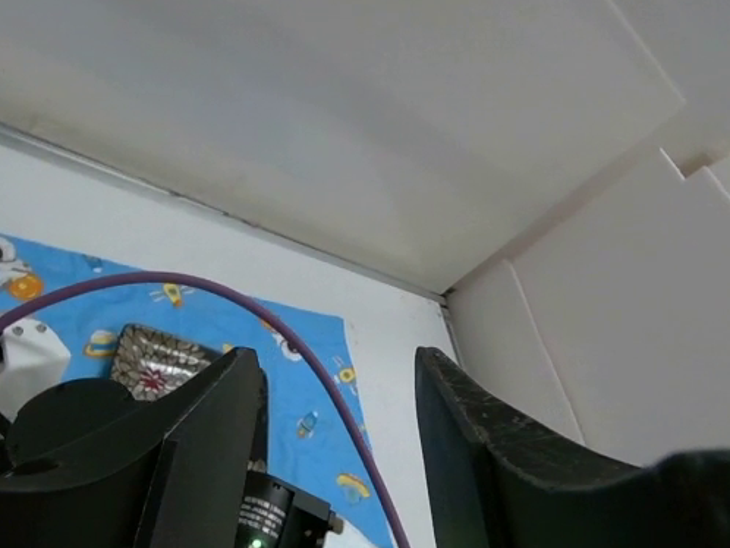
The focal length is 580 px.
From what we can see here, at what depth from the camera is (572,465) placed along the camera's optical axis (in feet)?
0.234

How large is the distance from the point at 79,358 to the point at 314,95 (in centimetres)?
42.6

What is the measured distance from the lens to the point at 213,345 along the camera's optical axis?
0.710 meters

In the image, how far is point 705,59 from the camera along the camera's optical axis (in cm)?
84.2

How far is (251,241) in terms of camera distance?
871mm

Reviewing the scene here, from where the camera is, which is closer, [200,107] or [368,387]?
[200,107]

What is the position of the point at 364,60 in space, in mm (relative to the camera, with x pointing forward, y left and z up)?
(724, 1, 266)

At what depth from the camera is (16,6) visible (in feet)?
1.920

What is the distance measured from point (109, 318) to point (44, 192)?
0.175 m

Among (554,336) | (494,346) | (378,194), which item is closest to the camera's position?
(378,194)

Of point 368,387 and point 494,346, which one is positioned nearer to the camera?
point 368,387

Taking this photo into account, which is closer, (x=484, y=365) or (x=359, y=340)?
(x=359, y=340)

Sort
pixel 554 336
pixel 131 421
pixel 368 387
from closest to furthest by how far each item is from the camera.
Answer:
pixel 131 421 → pixel 368 387 → pixel 554 336

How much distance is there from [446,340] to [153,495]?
104.5cm

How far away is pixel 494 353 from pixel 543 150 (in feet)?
1.293

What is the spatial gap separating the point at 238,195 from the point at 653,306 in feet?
2.203

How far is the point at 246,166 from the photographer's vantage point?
32.40 inches

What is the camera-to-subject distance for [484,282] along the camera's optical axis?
117.2 cm

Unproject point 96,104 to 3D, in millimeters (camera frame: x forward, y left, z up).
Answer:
(693, 326, 205)

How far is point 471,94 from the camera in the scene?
0.805 m

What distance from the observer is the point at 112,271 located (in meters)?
0.667

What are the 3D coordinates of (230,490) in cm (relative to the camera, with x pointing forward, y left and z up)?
(11.7, 2.8, -4.5)

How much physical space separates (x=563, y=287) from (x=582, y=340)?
0.106m
